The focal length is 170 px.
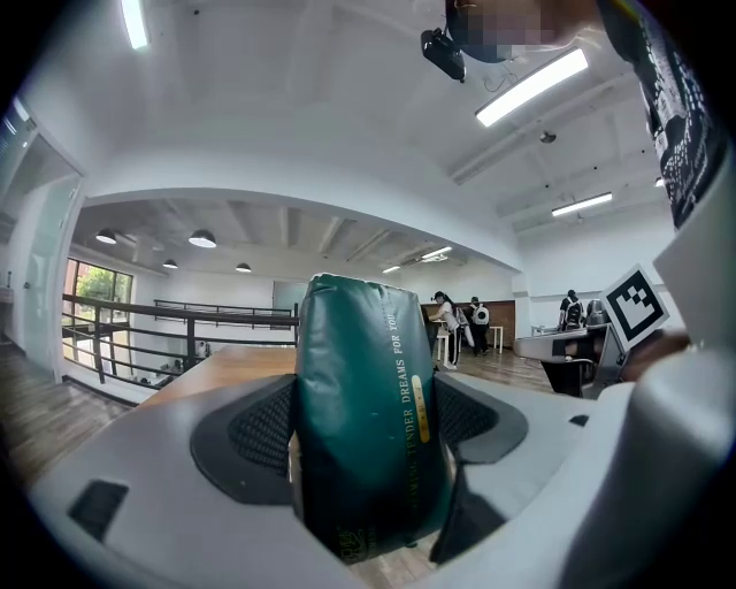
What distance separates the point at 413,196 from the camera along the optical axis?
2.193 m

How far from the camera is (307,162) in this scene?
1.586m

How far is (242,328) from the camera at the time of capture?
5.052 m

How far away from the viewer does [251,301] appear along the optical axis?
541.3cm

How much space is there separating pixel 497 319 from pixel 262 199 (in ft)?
19.296

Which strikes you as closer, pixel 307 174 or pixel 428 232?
pixel 307 174

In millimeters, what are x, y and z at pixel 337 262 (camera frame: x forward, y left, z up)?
(6937, 1201, 1216)

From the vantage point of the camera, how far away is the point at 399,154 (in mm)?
2165

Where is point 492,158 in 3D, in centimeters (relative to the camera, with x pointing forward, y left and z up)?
(208.2, -210.5, 225.7)

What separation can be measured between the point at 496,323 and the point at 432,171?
440.1 cm

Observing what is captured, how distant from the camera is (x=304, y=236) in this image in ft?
18.841

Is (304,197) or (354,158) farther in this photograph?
(354,158)

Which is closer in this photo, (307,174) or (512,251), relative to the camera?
(307,174)

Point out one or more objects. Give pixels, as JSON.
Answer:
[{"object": "dark green packet", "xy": [366, 415]}]

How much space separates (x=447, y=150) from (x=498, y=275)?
12.116ft

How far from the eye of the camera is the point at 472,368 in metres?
2.991

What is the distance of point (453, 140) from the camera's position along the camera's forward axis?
206.1cm

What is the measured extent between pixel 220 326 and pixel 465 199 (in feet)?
24.672
